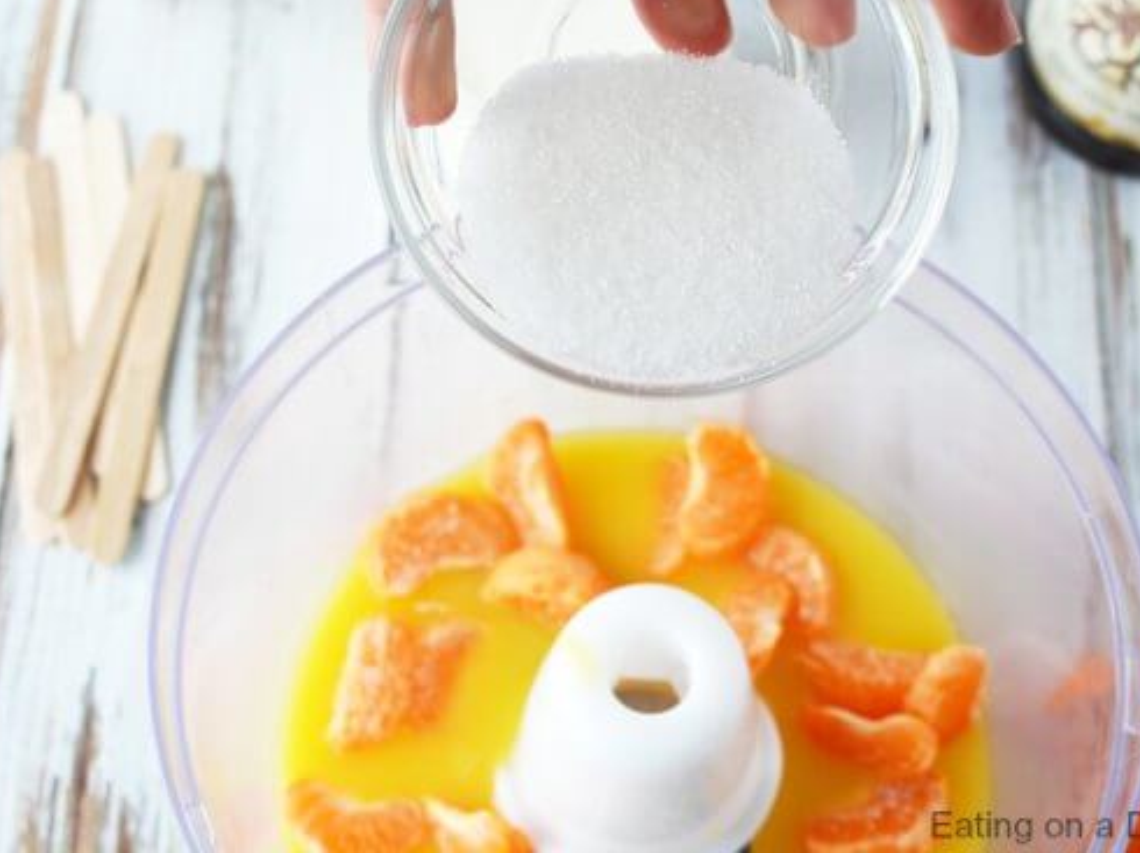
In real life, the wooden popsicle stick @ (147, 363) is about 105 millimeters long.
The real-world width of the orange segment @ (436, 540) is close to 21 millimeters.
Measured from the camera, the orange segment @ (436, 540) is 719 millimeters away.
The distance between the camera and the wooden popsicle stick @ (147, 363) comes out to 741 millimeters.
